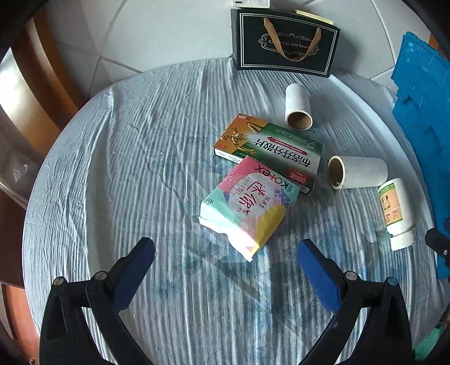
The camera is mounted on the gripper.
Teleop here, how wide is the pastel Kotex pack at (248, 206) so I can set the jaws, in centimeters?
7.1 cm or so.
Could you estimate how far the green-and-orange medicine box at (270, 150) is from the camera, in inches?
Roughly 8.8 in.
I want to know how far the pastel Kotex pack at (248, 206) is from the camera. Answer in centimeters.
About 16.2 cm.
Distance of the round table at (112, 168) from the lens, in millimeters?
It's about 254 mm away.
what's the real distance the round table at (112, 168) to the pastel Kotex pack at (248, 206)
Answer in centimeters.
roughly 24.1 cm
